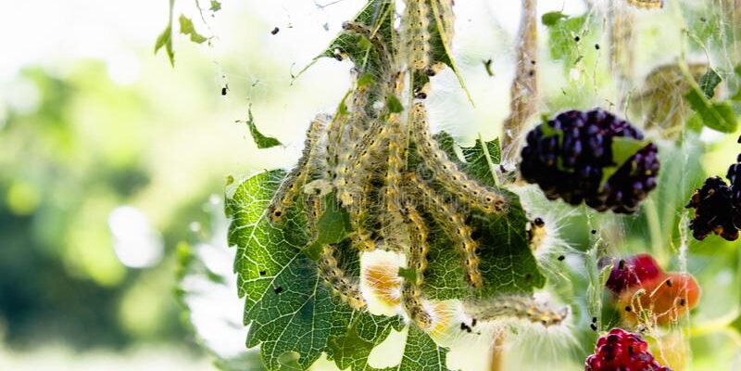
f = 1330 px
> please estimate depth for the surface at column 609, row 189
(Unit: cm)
Roughly 22.2 centimetres from the viewpoint.
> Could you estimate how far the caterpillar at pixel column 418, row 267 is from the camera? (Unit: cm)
24.9 centimetres from the camera.
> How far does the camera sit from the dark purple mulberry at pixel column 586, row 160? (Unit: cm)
It's about 22.3 centimetres away.
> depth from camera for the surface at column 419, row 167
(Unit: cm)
25.3 centimetres or so.
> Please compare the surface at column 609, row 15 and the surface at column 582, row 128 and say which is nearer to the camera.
The surface at column 582, row 128, by the look of it.
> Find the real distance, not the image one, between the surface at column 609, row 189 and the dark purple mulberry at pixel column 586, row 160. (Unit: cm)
I'd say 0.6 centimetres.
